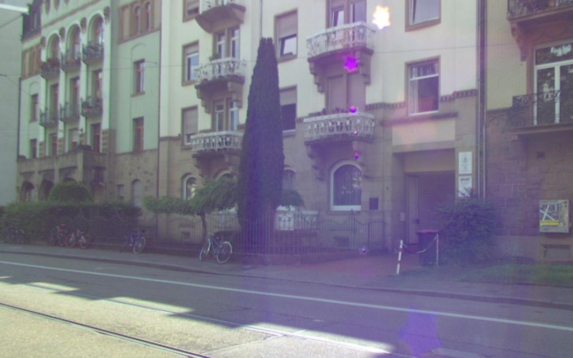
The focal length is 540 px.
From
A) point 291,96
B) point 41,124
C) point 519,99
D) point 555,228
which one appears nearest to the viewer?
point 555,228

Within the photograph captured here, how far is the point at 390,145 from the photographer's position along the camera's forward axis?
2062 centimetres

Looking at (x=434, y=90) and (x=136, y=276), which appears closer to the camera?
(x=136, y=276)

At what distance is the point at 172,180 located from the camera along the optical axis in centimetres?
3127

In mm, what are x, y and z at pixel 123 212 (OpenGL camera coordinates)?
(-8611, -1777, -30054)

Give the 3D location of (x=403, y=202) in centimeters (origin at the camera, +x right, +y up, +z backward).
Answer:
(470, -90, -2102)

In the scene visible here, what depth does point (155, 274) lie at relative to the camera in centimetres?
1569

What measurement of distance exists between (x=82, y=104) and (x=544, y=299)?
109 feet

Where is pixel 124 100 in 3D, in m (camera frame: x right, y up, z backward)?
(-9.92, 4.76, -35.22)

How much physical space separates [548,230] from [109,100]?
2814cm

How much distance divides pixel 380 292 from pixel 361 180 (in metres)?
10.1

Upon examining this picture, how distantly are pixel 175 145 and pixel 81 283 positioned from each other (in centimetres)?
1870

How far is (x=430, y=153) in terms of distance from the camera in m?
20.3

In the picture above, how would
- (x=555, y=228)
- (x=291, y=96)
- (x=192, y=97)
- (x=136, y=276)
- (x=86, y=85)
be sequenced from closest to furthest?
1. (x=136, y=276)
2. (x=555, y=228)
3. (x=291, y=96)
4. (x=192, y=97)
5. (x=86, y=85)

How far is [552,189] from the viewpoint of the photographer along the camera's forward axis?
53.7 ft

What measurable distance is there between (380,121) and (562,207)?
7.71m

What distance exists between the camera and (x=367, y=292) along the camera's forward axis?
38.0 feet

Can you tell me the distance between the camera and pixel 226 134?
25988 millimetres

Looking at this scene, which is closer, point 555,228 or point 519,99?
point 555,228

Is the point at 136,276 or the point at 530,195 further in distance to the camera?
the point at 530,195

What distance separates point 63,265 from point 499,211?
48.1 feet

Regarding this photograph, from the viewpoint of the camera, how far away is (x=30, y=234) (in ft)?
94.6

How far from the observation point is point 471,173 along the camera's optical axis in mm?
18136
